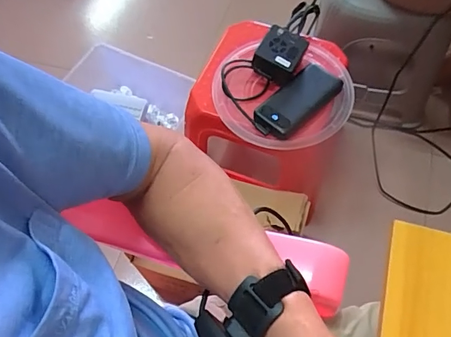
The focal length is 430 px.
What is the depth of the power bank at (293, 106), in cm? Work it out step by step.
Endpoints: (267, 133), (331, 74)
Actual size ≈ 14.7 cm
Apparent size = √((331 - 267)² + (133 - 74)²) = 87 px
Depth = focal length · actual size / apparent size = 430 · 14.7 / 87 = 72.7 cm
